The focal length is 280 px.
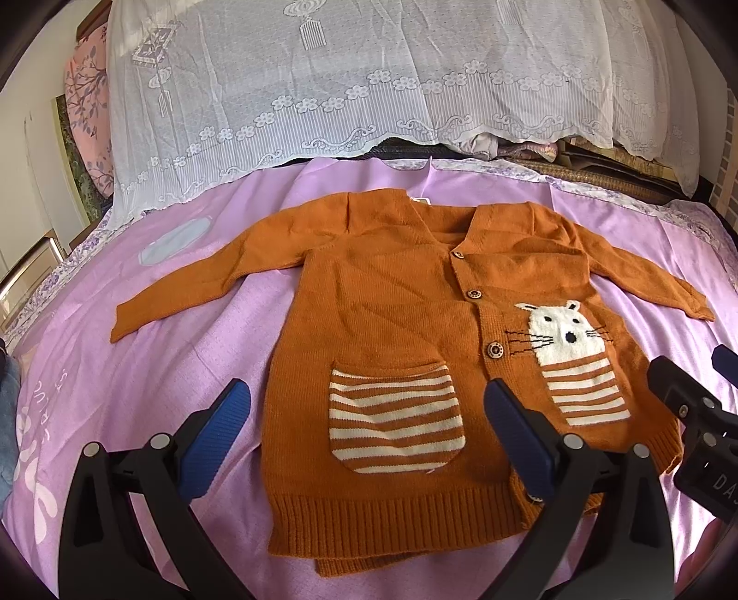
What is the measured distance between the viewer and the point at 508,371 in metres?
0.178

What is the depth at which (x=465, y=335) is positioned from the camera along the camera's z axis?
0.200 metres

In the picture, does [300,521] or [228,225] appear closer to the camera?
[300,521]

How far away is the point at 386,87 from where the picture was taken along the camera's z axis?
1.642 feet

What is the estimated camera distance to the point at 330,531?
0.112 m

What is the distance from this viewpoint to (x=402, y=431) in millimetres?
155

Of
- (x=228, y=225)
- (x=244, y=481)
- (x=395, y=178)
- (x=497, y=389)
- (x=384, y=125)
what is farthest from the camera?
(x=384, y=125)

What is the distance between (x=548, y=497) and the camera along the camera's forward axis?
51mm

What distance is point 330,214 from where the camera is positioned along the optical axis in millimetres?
350

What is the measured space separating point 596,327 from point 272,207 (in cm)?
47.2

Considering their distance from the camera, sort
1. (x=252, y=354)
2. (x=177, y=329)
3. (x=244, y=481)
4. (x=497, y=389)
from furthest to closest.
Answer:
(x=177, y=329), (x=252, y=354), (x=244, y=481), (x=497, y=389)

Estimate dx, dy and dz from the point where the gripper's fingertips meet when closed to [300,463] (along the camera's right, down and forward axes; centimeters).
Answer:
(-3.8, 5.8, 1.1)

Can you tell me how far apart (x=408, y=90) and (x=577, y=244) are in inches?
19.06

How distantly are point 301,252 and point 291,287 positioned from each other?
0.191 ft

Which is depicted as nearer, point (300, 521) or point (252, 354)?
point (300, 521)

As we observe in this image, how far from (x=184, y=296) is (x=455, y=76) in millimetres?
654

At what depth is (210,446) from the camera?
7.3cm

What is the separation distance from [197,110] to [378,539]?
866 mm

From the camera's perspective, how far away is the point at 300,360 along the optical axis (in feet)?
0.631

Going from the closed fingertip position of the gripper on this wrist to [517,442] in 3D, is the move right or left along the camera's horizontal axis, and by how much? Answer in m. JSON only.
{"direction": "right", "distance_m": 0.050}

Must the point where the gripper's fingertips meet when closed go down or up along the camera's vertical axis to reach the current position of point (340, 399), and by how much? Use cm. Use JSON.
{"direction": "down", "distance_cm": 2.6}

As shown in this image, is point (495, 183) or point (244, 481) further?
point (495, 183)

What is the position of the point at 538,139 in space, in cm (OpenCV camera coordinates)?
(39.0, -37.0, 47.5)

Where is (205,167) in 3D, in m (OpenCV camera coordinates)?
(-0.422, -0.354, 0.595)

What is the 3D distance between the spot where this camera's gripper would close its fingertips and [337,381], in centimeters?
5.9

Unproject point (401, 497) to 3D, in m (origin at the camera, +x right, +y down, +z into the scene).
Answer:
(0.019, 0.106, 0.127)

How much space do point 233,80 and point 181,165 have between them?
0.270 meters
